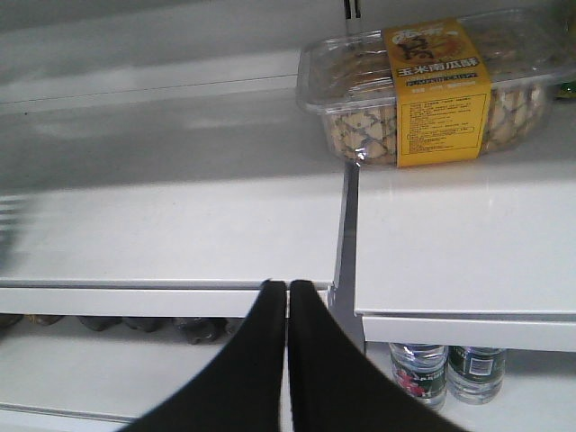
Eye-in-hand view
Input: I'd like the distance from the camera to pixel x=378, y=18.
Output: 21.1in
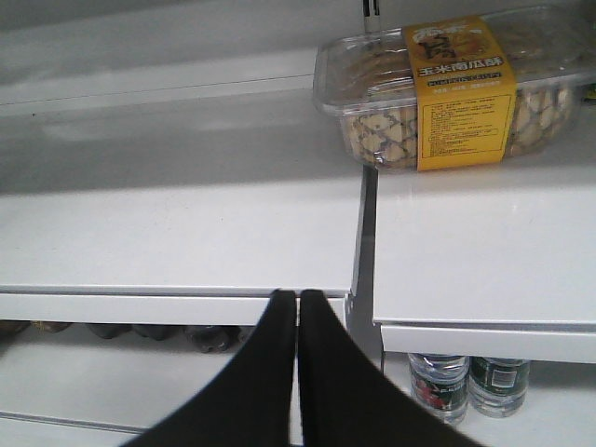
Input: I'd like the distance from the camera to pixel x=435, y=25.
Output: 17.6in
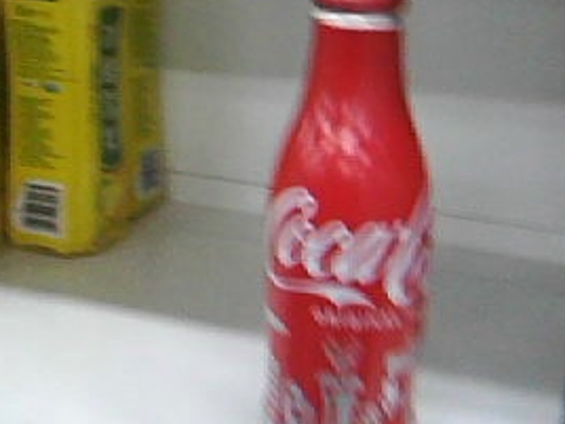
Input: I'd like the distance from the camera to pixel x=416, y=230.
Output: 12.5in
